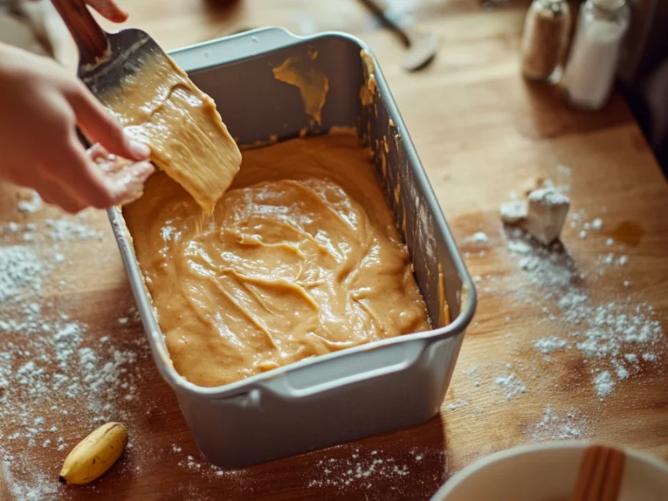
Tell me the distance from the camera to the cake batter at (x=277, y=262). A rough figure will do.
31 in.
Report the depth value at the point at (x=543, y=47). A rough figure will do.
Close to 34 in.
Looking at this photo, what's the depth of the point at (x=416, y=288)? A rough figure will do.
The point at (x=416, y=288) sits about 30 in away.
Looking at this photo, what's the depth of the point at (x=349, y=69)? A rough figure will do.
Close to 31 in.
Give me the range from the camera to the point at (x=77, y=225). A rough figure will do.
The camera is 33 in from the point at (x=77, y=225).
